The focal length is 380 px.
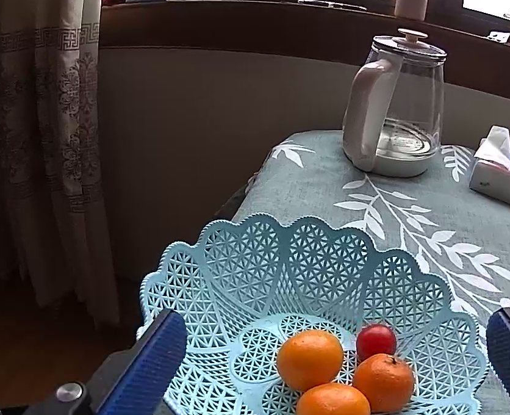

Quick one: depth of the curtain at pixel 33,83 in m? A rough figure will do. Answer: Its depth is about 0.84 m.
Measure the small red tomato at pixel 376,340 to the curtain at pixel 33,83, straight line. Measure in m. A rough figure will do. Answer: They're about 1.00 m apart.
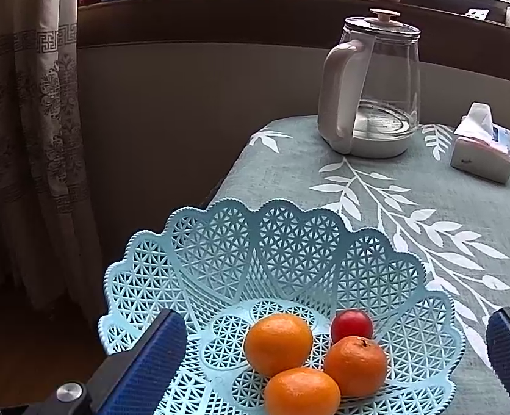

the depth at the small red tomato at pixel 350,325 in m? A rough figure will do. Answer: I'd say 0.24 m.
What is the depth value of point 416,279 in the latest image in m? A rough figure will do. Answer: Close to 0.25 m.
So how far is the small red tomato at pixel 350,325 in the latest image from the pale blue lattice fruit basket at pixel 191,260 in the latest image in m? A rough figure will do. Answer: roughly 0.12 m
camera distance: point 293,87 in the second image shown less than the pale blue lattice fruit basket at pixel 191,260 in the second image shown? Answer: No
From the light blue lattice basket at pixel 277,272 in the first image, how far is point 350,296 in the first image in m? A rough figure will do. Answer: My estimate is 0.06 m.
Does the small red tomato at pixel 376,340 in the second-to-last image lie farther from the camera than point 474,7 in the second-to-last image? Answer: No
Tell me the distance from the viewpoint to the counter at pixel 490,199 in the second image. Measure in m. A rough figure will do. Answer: The camera is 0.41 m from the counter at pixel 490,199 in the second image.
